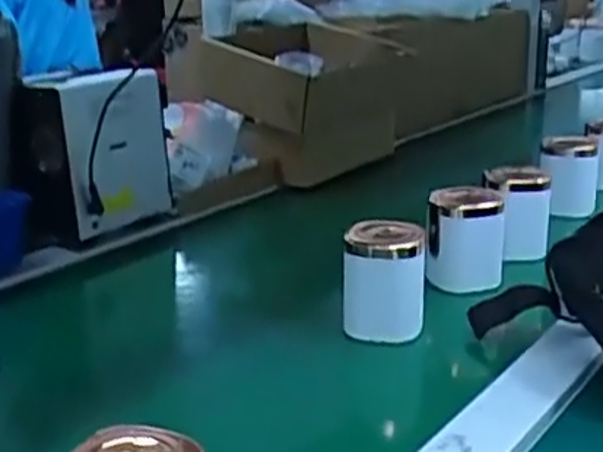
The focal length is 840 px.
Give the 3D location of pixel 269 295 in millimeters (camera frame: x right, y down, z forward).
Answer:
(-34, 73, 888)

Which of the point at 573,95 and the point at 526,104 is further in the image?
the point at 573,95

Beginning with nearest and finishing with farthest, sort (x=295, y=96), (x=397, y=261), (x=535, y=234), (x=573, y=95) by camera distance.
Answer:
(x=397, y=261) < (x=535, y=234) < (x=295, y=96) < (x=573, y=95)

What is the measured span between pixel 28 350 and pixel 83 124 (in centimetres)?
21.2

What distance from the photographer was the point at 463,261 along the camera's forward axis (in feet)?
2.212

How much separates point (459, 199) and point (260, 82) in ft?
1.230

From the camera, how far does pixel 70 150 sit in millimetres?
734

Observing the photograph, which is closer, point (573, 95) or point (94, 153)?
point (94, 153)

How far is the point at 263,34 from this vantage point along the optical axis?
1218 mm

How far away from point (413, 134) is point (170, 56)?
0.402 m

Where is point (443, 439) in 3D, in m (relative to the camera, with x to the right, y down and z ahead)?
(0.075, 0.114, 0.450)

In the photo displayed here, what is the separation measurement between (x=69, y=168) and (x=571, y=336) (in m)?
0.439

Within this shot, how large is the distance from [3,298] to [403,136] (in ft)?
2.118

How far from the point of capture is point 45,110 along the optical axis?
73.2cm

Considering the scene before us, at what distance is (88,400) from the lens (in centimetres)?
76.3

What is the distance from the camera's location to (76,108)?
724 mm

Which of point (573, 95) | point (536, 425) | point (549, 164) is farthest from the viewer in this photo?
point (573, 95)

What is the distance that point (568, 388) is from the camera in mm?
502

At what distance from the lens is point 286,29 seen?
1176mm

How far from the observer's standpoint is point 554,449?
0.443 meters

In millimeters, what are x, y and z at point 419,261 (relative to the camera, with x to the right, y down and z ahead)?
(80, 24, 571)

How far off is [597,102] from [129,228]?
1326 millimetres

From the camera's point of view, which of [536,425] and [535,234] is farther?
[535,234]
